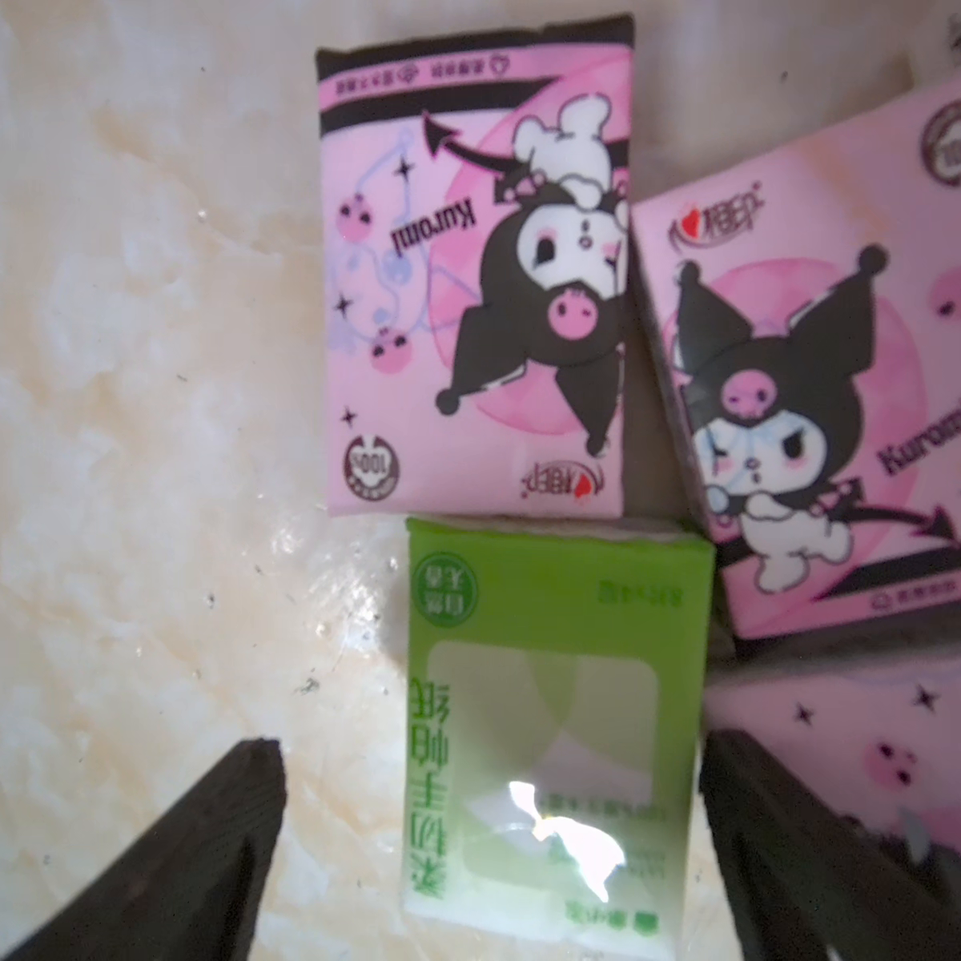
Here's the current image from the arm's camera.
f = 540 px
Want the pink tissue pack near (857, 338) farther from the image centre? Push it from which side, left or right? Format: JSON
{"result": "left"}
Sliding the pink tissue pack near (857, 338) straight sideways in the image until it meets the green pack near (557, 625), which direction would it travel: right or left? Format: JSON
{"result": "left"}
